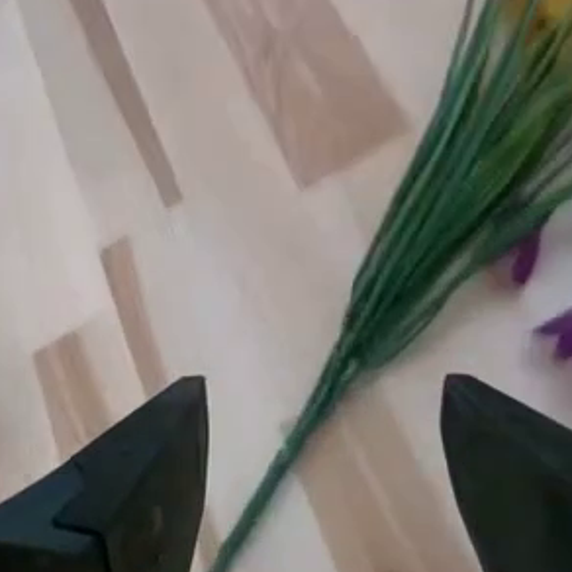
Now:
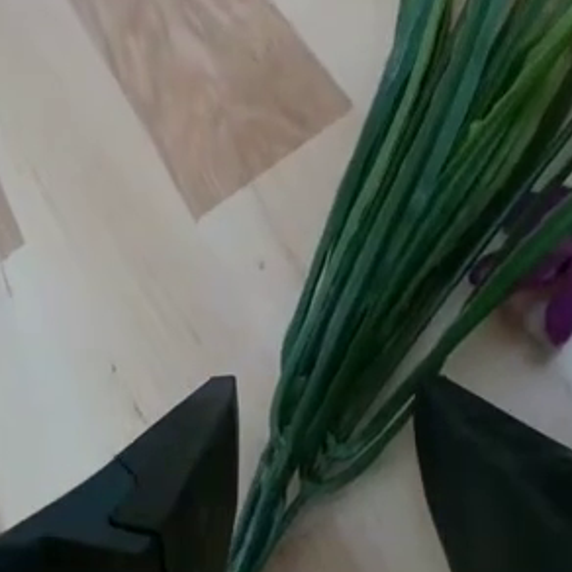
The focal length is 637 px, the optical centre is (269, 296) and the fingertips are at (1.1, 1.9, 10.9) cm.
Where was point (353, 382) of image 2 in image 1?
[393, 307]
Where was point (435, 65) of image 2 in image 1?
[462, 122]
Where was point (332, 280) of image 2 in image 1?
[389, 240]
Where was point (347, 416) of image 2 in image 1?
[387, 326]
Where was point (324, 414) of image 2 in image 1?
[373, 324]
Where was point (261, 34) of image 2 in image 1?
[352, 72]
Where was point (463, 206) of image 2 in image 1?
[470, 201]
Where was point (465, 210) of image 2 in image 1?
[471, 204]
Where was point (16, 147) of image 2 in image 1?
[178, 133]
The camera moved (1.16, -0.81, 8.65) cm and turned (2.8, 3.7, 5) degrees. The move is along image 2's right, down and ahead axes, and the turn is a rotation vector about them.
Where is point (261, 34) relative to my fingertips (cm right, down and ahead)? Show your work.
In image 1: (352, 72)
Lens distortion: small
Without the rotation = (352, 72) rotated by (-2.8, -3.7, -5) degrees = (291, 103)
Disparity in y = 103 - 34 = 69 px
Pixels from centre = 103 - 296 = -193 px
Depth = (focal length * move down - pixels from centre * move ahead) / disparity = (637 * (-0.81) - (-193) * 8.65) / 69 = (-515.97 - (-1669.45)) / 69 = 1153.48 / 69 = 16.7 cm
Right of the camera = (x - centre x) * depth / focal length = (261 - 269) * 16.7 / 637 = -0.2 cm
Down from the camera = (y - centre y) * depth / focal length = (34 - 296) * 16.7 / 637 = -6.9 cm
Offset = (right, down, depth) - fingertips = (-0.2, -6.9, 16.7) - (1.1, 1.9, 10.9) = (-1.3, -8.8, 5.8) cm
Between the fingers? no
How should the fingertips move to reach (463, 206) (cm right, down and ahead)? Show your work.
In image 1: (470, 201)
Lens distortion: small
Without the rotation = (470, 201) rotated by (-2.8, -3.7, -5) degrees = (417, 219)
Disparity in x = 417 - 463 = -46 px
Pixels from centre = 417 - 269 = 148 px
Depth = (focal length * move right - pixels from centre * move ahead) / disparity = (637 * 1.16 - 148 * 8.65) / (-46) = (738.92 - 1280.2) / (-46) = -541.28 / (-46) = 11.8 cm
Right of the camera = (x - centre x) * depth / focal length = (463 - 269) * 11.8 / 637 = 3.6 cm
Down from the camera = (y - centre y) * depth / focal length = (206 - 296) * 11.8 / 637 = -1.7 cm
Offset = (right, down, depth) - fingertips = (3.6, -1.7, 11.8) - (1.1, 1.9, 10.9) = (2.5, -3.6, 0.9) cm
Between the fingers? no
